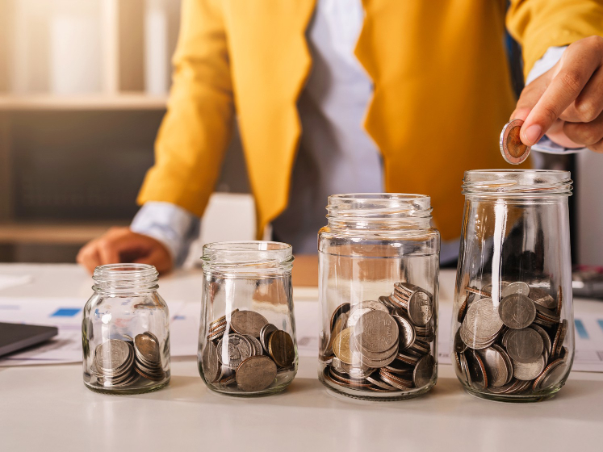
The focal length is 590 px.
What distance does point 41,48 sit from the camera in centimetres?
233

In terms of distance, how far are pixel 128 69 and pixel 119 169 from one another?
0.39 meters

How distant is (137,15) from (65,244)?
953 millimetres

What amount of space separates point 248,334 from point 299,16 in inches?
37.8

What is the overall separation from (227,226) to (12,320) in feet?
4.26

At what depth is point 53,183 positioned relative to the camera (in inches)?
95.7

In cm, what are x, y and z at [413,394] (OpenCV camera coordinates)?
(9, 14, 48)

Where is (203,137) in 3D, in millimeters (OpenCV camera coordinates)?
(-223, -200, 1346)

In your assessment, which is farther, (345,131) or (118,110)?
(118,110)

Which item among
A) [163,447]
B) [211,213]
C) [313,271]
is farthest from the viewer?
[211,213]

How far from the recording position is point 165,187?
1282 mm

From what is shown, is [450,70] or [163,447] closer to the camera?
[163,447]

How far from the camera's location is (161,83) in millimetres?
2243

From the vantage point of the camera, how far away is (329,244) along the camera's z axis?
492 mm

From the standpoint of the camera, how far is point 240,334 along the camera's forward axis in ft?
1.55

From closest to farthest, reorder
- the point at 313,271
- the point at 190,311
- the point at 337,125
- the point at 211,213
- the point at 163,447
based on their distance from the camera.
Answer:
the point at 163,447, the point at 190,311, the point at 313,271, the point at 337,125, the point at 211,213

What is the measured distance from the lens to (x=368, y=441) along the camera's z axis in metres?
0.41

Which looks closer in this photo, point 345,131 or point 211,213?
point 345,131

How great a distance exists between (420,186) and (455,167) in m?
0.09

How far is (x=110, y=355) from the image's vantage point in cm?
50

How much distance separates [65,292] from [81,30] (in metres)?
1.59

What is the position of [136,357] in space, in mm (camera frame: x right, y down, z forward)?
(-140, 111, 503)

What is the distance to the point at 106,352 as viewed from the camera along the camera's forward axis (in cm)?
50
